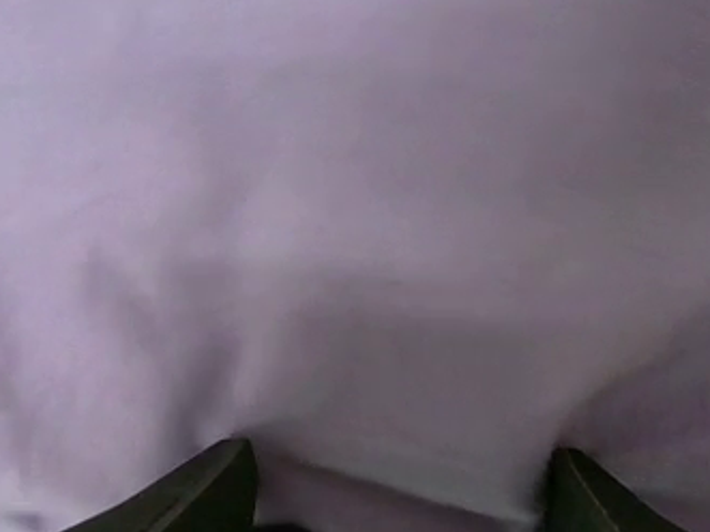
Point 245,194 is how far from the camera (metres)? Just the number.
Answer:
0.13
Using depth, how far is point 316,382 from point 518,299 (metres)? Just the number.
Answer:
0.04
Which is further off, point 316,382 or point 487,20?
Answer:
point 316,382
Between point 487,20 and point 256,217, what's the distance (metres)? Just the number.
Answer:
0.04
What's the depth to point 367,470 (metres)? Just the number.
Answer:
0.14
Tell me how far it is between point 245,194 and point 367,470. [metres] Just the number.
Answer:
0.05
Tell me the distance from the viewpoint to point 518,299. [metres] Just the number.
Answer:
0.13
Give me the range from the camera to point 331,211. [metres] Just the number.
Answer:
0.13
